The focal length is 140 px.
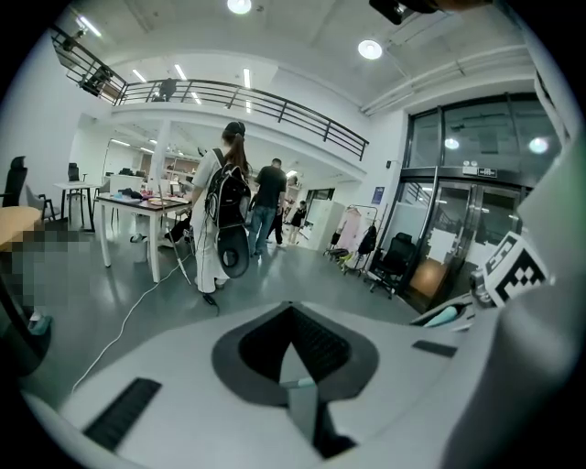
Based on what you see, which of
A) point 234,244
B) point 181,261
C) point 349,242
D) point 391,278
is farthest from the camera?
point 349,242

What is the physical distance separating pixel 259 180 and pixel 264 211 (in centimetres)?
52.7

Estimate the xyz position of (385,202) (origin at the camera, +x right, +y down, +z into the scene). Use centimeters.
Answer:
(226.8, -76.9, 300.2)

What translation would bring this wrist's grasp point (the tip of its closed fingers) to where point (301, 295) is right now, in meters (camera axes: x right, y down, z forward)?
(0.102, 0.723, 1.546)

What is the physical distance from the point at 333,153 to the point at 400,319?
4.027m

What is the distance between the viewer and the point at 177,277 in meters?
1.202

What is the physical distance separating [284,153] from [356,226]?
9.564 feet

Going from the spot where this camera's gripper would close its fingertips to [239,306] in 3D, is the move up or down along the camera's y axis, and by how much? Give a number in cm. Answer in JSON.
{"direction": "down", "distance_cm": 62.9}

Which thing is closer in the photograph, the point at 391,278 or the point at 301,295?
the point at 301,295

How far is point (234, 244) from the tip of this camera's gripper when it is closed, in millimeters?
1117

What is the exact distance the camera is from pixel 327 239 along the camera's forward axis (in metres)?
4.273

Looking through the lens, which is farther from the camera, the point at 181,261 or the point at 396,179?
the point at 396,179

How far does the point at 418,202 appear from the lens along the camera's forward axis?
2.671 meters

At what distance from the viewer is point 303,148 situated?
129.44 inches

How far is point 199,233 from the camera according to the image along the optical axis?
986 mm

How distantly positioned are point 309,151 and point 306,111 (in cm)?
114.9

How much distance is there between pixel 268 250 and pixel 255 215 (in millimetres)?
941

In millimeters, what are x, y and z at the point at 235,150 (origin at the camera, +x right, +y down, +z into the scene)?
(-436, -637, 917)

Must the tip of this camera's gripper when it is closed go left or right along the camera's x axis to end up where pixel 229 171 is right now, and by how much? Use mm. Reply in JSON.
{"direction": "left", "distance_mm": 446}

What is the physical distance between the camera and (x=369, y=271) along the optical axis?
3.109m

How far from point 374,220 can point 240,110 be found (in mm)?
4320

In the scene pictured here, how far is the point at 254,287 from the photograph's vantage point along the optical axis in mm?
1545

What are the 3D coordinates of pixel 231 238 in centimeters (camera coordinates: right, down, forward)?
(-50.8, 3.8, 107.9)

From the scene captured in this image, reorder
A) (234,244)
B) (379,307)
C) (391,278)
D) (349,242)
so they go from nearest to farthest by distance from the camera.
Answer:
1. (234,244)
2. (379,307)
3. (391,278)
4. (349,242)

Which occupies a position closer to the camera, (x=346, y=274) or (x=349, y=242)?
(x=346, y=274)

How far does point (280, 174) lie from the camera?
2268 millimetres

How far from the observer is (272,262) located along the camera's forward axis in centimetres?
241.7
